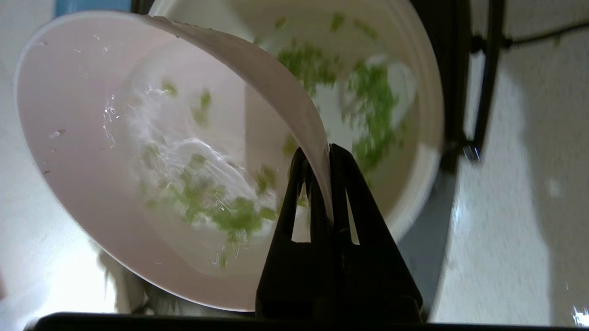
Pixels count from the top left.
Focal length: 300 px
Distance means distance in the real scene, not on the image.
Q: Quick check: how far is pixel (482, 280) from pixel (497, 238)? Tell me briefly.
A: Best guess: 2.2 in.
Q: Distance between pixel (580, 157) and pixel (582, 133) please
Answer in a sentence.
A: It's about 0.9 in.
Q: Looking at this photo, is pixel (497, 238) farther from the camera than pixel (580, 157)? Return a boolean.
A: True
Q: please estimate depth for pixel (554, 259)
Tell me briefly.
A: Approximately 12.0 in.
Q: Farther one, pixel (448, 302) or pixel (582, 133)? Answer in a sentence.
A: The more distant is pixel (448, 302).
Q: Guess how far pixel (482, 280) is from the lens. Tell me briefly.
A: Around 13.2 in.
